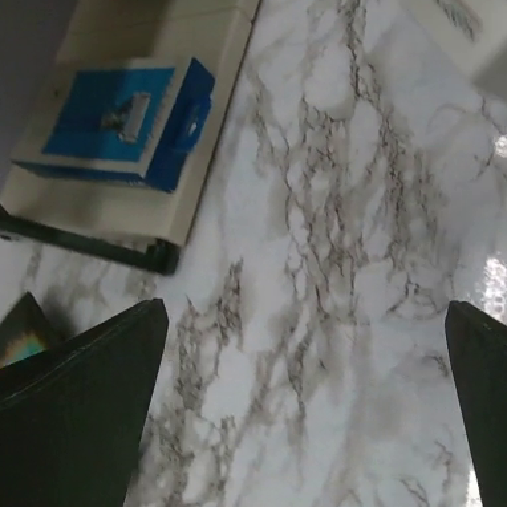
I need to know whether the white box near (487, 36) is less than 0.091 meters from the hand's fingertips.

No.

